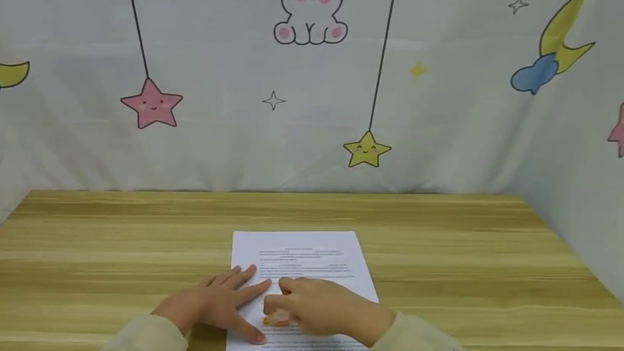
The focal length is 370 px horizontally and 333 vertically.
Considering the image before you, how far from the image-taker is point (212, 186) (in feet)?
2.468

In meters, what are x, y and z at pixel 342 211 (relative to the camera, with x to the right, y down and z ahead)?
(0.058, 0.078, 0.749)

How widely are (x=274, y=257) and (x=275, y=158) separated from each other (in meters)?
0.228

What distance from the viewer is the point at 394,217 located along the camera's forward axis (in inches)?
29.13

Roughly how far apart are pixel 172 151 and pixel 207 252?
9.32 inches

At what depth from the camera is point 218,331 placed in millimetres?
478

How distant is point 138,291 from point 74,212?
0.863 ft

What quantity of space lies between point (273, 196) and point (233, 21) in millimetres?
374

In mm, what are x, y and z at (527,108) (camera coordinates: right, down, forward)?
(369, -129, 716)

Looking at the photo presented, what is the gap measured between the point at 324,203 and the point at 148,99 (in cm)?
40.1

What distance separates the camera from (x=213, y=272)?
0.569 meters

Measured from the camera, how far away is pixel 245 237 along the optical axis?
64.6 cm

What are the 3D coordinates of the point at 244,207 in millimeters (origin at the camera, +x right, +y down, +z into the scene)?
(-133, 70, 729)

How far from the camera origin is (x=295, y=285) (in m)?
0.467

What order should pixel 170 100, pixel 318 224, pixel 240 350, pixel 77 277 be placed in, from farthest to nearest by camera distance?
pixel 318 224 → pixel 170 100 → pixel 77 277 → pixel 240 350

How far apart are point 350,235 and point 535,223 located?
349 millimetres

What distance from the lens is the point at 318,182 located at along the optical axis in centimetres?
78.4

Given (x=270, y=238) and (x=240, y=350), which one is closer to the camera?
(x=240, y=350)

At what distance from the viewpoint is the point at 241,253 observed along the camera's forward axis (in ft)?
1.998

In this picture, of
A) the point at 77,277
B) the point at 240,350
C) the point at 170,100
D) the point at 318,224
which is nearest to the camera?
the point at 240,350

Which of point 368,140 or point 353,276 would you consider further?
point 368,140

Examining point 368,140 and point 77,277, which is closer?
point 77,277

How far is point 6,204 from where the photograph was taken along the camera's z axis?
2.022ft
